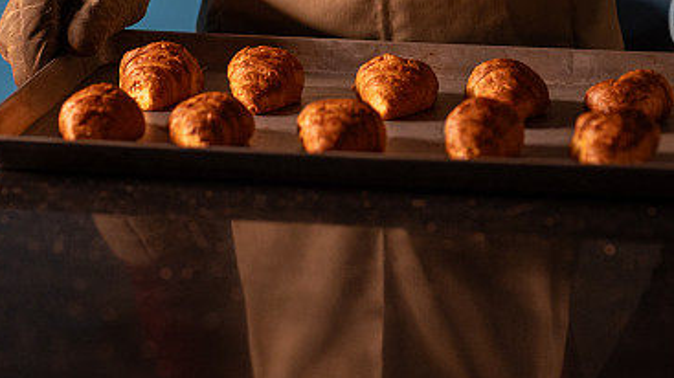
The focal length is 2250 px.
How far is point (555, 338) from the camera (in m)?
1.500
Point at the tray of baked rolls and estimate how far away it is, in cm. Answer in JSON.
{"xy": [379, 118], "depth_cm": 181.9}
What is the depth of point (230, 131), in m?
1.799
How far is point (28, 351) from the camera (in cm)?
148.3
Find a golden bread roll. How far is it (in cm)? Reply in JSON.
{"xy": [614, 138], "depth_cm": 174.6}
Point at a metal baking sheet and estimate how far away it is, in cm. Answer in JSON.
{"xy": [406, 140], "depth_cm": 186.4}
